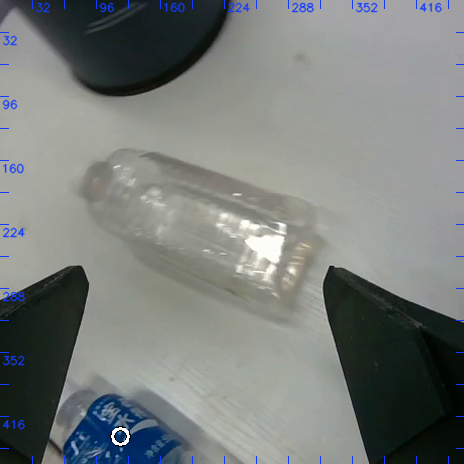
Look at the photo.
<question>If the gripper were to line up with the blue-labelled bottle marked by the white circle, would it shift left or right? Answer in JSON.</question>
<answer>{"result": "left"}</answer>
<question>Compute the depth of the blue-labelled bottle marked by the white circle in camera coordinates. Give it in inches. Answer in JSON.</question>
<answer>{"result_in": 11.1}</answer>
